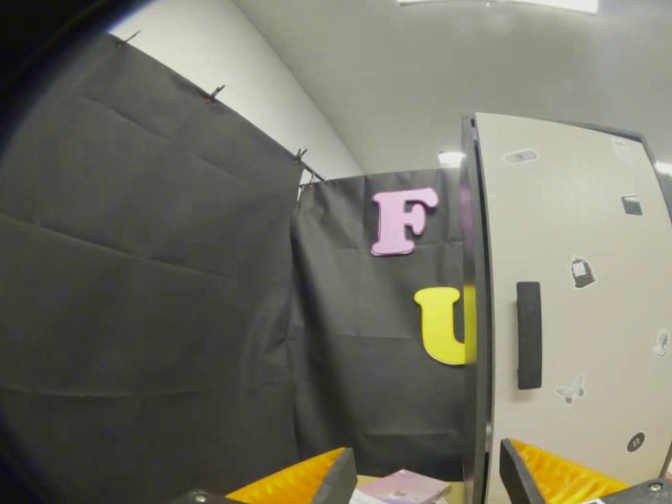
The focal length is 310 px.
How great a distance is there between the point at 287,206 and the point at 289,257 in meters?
0.273

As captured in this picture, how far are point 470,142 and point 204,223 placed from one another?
0.835 m

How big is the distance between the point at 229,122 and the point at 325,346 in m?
1.088

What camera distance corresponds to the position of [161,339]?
724 mm

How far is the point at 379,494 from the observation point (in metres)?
0.494

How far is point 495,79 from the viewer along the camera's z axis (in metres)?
1.890

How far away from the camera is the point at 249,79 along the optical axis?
179.4cm

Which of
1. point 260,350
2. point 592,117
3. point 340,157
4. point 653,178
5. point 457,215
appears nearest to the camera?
point 653,178

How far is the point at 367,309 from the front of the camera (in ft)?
3.758

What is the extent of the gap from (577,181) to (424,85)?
2.391 meters

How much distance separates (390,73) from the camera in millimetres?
2174

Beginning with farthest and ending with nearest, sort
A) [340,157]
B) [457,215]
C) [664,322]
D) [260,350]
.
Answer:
[340,157] → [457,215] → [260,350] → [664,322]

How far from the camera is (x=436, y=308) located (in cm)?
105.2

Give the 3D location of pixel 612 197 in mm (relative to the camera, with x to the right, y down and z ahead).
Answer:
(460, -131, 359)

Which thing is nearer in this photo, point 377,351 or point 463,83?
point 377,351

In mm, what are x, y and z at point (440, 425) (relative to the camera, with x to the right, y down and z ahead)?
(324, 674, 840)

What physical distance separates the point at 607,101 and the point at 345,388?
298.2 centimetres

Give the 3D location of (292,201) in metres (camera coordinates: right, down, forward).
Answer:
(-0.217, -0.273, 1.451)

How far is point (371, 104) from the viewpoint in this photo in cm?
260.7

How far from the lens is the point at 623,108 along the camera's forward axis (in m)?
1.395

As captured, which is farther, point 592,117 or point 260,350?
point 592,117

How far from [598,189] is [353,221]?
1.067 meters
